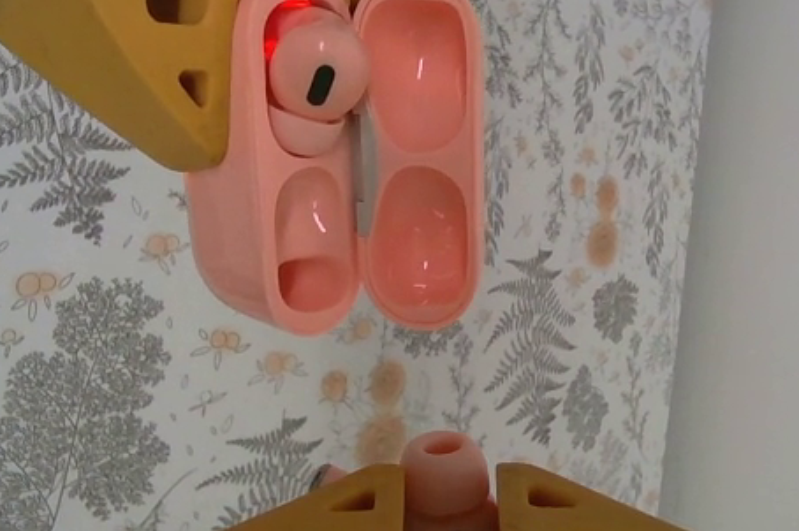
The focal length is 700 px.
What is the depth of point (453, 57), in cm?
11.6
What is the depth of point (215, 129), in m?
0.11
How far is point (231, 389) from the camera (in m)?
0.38
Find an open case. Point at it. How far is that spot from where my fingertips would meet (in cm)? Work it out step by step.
Where the fingertips would meet: at (451, 500), depth ≈ 9.4 cm
Open case: at (419, 215), depth ≈ 12.2 cm
Forward = object depth − fingertip depth = 12.2 − 9.4 = 2.8 cm
Right of the fingertips ≈ -0.5 cm
Down from the fingertips ≈ -4.0 cm
Distance = √(forward² + right² + down²) = √(2.8² + (-0.5)² + (-4.0)²) = 4.9 cm
